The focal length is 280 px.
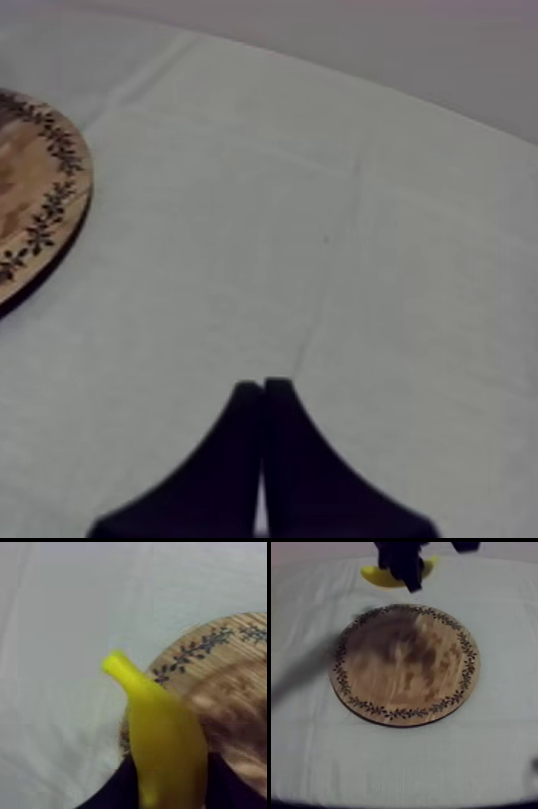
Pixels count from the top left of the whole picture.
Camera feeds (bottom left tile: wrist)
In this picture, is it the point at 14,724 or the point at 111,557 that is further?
the point at 14,724

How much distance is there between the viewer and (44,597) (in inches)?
15.94

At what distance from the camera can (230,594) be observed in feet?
0.978

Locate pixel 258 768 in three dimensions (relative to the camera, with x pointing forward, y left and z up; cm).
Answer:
(28.0, -14.1, -10.8)

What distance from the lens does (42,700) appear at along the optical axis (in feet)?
1.359

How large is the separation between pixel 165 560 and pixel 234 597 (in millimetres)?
103

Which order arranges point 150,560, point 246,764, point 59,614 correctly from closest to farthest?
point 246,764 < point 150,560 < point 59,614

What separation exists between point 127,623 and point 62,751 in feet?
0.693

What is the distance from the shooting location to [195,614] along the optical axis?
316mm

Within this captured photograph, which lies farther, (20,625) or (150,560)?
(20,625)

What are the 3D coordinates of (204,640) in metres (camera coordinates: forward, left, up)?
(0.307, -0.081, 0.040)

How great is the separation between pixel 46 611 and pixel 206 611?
245mm

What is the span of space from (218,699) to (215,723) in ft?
0.092

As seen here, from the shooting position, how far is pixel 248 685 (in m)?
0.286

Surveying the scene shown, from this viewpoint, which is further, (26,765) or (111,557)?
(26,765)

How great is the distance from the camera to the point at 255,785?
0.922 feet

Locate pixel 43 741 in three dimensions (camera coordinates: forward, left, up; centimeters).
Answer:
(41.5, 14.6, -10.5)

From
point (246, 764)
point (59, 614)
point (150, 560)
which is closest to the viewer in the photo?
point (246, 764)

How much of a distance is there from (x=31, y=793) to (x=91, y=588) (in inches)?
14.03

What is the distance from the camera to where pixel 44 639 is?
413mm

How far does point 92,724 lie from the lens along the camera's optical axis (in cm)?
37.5

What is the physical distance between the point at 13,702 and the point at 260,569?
1.349 feet

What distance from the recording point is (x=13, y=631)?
0.406 m
